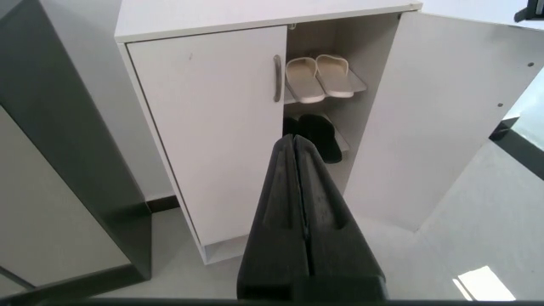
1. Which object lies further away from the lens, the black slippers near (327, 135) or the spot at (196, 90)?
The black slippers near (327, 135).
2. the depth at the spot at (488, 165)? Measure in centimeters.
120.7 cm.
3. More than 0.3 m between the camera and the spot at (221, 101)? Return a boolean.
True
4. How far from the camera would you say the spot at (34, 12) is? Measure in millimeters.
496 mm.
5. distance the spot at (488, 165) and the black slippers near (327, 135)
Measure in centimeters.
90.1 cm.
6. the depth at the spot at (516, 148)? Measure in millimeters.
1311 mm.
